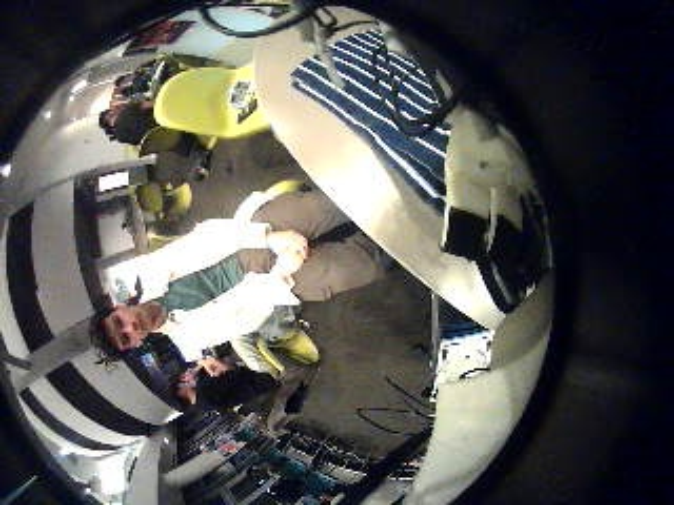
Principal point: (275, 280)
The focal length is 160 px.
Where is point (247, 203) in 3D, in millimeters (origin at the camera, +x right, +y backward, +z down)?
(-109, -606, -319)

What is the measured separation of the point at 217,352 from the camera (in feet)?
4.040

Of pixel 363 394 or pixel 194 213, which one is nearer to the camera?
pixel 363 394

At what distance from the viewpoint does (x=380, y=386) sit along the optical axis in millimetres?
1074

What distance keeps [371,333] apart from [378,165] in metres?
1.201

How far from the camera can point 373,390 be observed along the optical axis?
3.705 ft

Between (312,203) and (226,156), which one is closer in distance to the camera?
(312,203)

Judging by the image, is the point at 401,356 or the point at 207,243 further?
the point at 401,356

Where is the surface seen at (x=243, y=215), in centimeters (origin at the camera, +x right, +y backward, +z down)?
(-12.2, -59.8, -25.9)

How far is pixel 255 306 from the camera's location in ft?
2.023

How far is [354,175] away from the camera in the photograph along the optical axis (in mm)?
168

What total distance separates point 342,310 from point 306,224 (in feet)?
2.864

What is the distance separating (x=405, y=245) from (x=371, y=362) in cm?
135.0

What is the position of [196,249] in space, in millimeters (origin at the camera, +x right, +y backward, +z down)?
(-288, -549, -116)

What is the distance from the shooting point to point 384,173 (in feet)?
0.465

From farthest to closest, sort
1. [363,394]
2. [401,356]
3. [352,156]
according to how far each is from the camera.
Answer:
[363,394]
[401,356]
[352,156]

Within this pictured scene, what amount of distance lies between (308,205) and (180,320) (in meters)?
0.616

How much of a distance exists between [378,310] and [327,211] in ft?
2.779

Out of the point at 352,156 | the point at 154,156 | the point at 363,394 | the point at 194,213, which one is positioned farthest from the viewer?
the point at 154,156

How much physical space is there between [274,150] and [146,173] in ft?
16.571

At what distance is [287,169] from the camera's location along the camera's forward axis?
1.018 metres

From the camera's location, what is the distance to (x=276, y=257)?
0.551 meters

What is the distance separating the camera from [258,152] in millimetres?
1106
